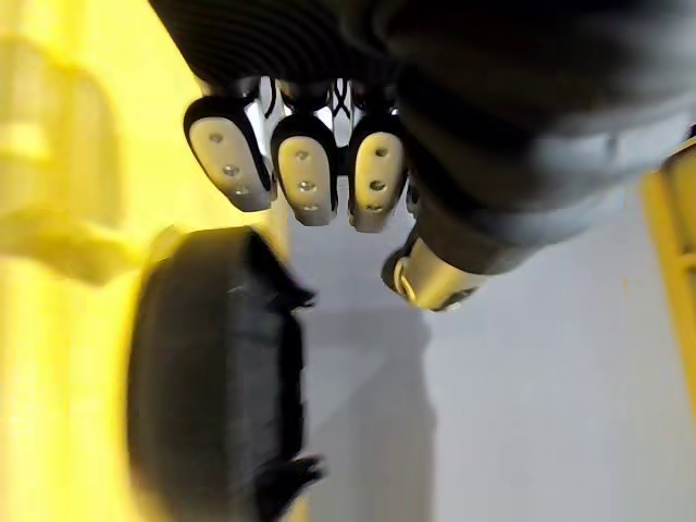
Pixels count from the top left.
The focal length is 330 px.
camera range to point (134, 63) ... 0.15m
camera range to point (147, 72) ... 0.16m
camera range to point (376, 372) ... 0.65m
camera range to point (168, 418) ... 0.11m
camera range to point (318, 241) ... 0.68m
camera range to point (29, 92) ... 0.10m
